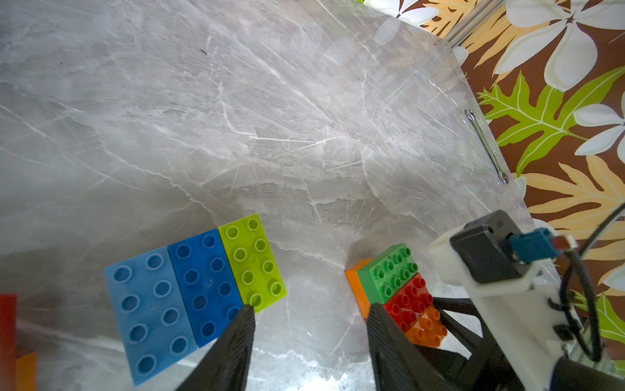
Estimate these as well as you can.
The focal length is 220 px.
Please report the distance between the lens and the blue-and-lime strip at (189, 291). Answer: About 5.5 in
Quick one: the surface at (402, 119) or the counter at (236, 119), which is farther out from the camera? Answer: The surface at (402, 119)
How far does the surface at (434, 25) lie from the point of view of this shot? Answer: About 23.8 in
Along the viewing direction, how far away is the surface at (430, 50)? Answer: About 21.4 in
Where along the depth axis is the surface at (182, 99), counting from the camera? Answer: About 8.6 in
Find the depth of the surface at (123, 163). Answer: About 7.0 in
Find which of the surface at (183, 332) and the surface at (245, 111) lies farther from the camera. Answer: The surface at (245, 111)
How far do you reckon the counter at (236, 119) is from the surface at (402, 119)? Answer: About 11.3 in
